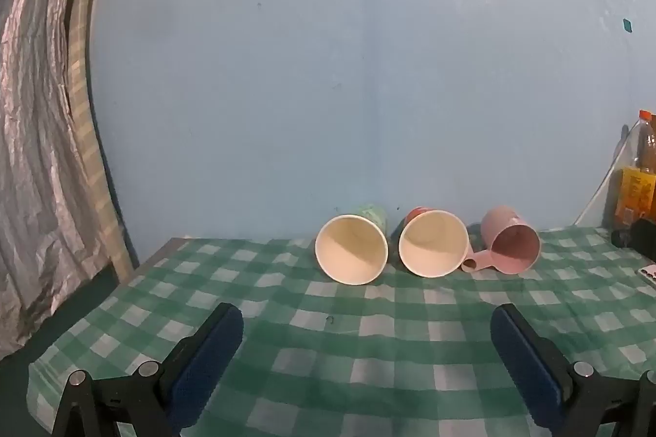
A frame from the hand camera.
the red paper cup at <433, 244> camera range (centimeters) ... 42.0
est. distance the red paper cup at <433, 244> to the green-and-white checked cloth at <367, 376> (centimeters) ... 23.9
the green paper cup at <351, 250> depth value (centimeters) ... 39.6
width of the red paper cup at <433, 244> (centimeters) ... 9.1
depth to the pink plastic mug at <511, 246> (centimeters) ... 39.8
